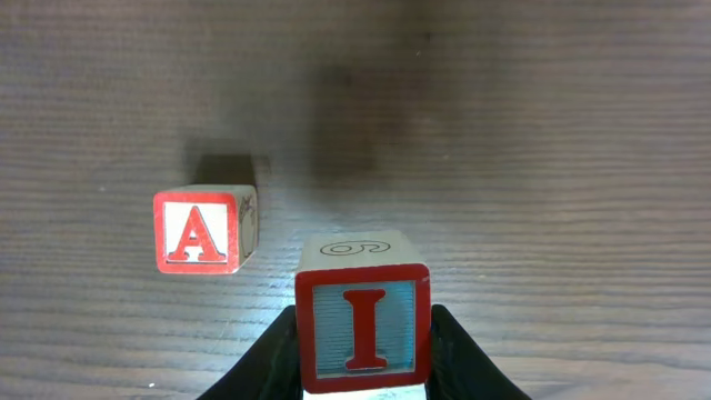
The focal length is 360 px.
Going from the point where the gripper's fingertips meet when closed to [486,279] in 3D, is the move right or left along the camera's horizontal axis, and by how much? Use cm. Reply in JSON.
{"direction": "right", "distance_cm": 6.0}

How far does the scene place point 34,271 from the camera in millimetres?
158

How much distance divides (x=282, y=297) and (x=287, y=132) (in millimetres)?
74

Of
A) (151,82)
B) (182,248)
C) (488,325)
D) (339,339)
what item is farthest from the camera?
(488,325)

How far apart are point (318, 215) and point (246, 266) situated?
40 millimetres

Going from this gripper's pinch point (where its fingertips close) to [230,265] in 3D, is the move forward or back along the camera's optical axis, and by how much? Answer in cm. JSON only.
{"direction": "forward", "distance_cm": 3.6}

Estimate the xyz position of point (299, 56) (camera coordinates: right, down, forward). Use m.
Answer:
(-0.025, -0.060, 0.150)

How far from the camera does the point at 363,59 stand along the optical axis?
151 mm

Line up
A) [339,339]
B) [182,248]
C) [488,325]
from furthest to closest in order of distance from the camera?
[488,325] → [182,248] → [339,339]

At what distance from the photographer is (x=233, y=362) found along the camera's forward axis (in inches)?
6.59

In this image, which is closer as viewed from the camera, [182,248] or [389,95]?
[182,248]

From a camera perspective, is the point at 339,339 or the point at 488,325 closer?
the point at 339,339

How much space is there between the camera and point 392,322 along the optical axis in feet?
0.255

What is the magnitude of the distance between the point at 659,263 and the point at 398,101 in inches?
5.73

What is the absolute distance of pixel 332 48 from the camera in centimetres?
15.0

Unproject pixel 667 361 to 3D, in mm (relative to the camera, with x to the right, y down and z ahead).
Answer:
(152, 79, 176)

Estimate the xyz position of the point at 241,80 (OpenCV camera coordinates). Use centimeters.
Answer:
(-4.9, -5.0, 15.1)

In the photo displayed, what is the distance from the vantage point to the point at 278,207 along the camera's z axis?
158 mm

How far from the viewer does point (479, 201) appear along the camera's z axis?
6.37 inches

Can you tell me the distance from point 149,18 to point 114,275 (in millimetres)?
111

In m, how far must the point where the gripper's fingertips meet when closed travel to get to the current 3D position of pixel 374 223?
0.070

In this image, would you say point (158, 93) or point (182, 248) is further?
point (158, 93)

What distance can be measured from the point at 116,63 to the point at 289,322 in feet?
0.445

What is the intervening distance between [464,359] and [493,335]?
117 millimetres

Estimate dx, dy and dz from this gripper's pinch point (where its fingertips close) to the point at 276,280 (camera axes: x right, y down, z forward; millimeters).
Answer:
(-36, 2, 68)

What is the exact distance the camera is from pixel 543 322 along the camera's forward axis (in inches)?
6.72

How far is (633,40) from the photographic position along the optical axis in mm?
155
